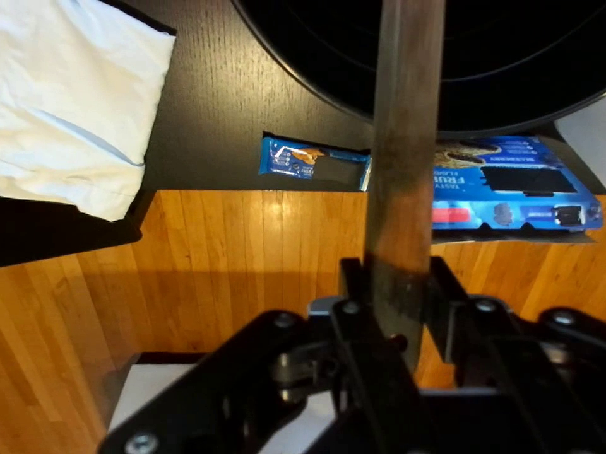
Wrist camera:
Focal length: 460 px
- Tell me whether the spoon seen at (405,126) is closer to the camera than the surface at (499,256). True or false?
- true
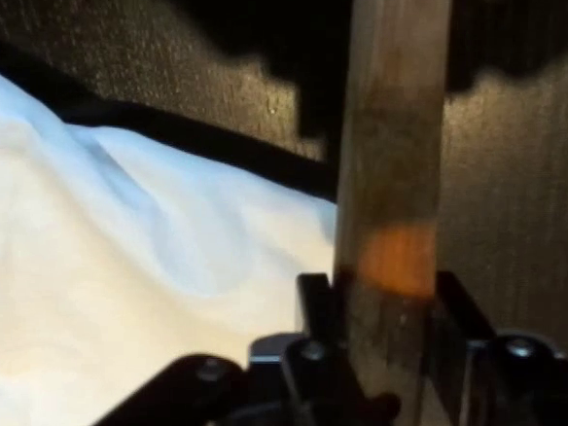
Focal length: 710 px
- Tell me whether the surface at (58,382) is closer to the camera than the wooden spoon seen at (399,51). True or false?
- false
